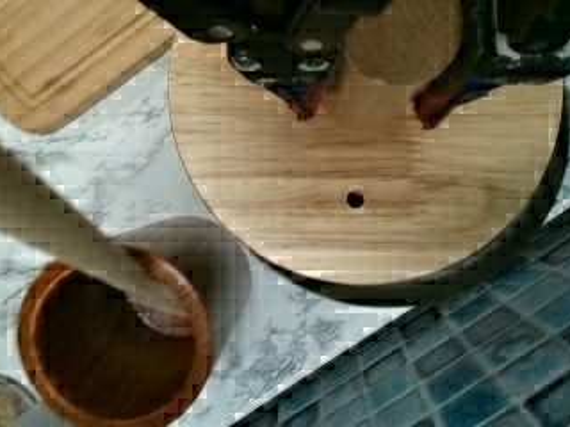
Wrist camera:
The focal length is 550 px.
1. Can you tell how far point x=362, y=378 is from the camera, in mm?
365 mm
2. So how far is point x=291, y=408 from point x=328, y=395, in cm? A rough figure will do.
3 cm
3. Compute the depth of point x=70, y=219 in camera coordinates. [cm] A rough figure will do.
14 cm
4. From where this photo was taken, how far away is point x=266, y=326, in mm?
390 mm
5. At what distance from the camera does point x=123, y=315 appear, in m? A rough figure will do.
0.35 m
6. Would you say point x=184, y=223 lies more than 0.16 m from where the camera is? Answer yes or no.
yes
